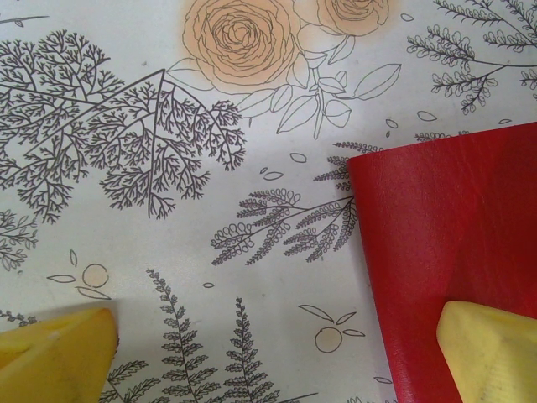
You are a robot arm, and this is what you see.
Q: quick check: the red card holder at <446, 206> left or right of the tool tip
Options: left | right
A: right
